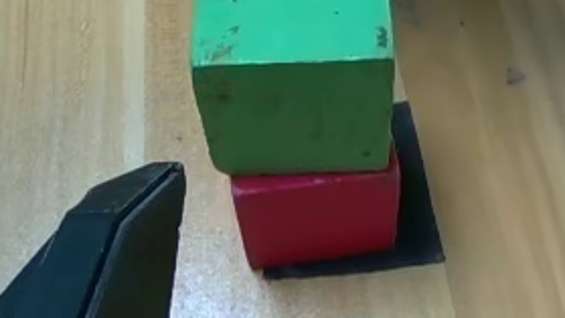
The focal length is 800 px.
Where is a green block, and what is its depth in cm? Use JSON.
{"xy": [292, 43], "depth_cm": 15.4}
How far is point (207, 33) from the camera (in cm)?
15.5
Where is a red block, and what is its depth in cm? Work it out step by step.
Pixel: (318, 207)
Edges: (240, 227), (399, 198)
Size in pixels = √((399 − 240)² + (227 − 198)²) = 162 px
True size ≈ 3.9 cm
Distance = focal length × true size / size in pixels = 800 × 3.9 / 162 = 19.3 cm
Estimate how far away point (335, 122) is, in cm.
16.6
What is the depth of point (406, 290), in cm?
20.7
